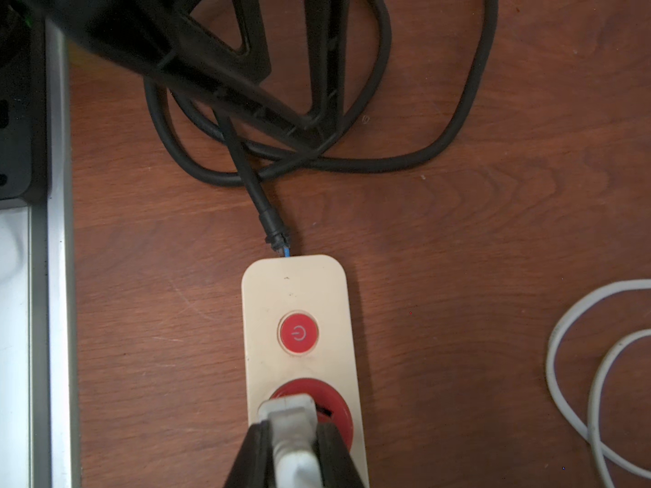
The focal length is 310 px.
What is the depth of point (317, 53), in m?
0.092
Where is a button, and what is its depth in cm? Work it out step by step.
Position in the image: (299, 331)
Edges: (279, 333), (318, 333)
Apparent size = 318 - 279 = 39 px
True size: about 1.6 cm
Depth = focal length * true size / apparent size = 310 * 1.6 / 39 = 12.7 cm
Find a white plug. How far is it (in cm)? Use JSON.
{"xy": [289, 442], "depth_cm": 7.7}
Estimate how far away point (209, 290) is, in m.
0.155
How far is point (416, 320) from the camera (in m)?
0.156
